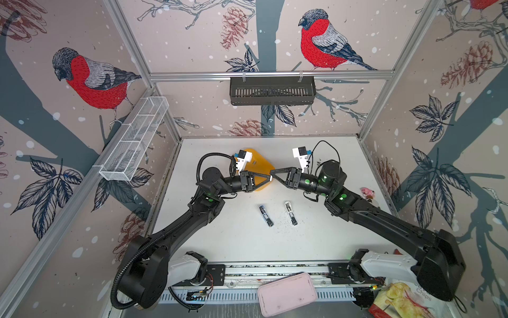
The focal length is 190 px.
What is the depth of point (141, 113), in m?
0.858
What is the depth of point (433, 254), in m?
0.403
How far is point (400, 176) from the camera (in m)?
0.933
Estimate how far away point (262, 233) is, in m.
0.863
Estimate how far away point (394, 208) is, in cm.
97.2
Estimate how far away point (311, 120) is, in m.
1.195
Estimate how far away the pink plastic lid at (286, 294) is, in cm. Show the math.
Endpoints: (260, 303), (313, 285)
Physical span ≈ 20.0 cm
Span in pixels = √((313 - 260)² + (303 - 285)²) = 56 px
Depth = focal length × physical span / span in pixels = 190 × 20.0 / 56 = 67.9 cm
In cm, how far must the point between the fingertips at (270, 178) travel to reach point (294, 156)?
11.3
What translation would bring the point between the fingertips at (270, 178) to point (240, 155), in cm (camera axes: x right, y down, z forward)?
-10.6, -7.9, 1.2
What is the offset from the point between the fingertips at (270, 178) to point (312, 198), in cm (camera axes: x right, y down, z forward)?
13.6, 6.2, -3.9
